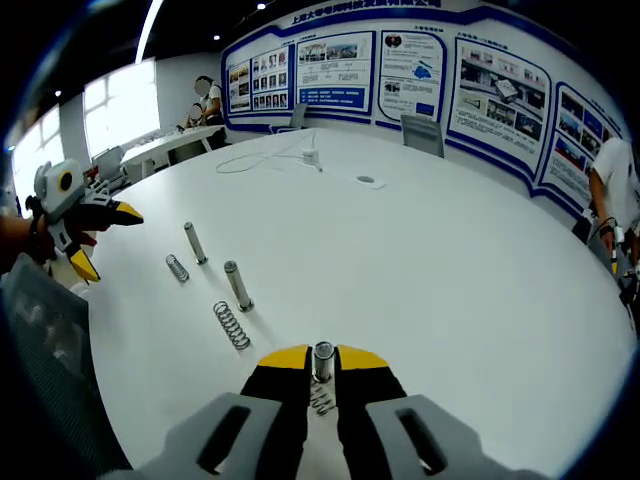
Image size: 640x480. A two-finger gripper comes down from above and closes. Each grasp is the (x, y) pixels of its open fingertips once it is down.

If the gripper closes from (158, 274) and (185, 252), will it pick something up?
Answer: Yes

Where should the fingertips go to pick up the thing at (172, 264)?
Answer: [[163, 268], [184, 259]]

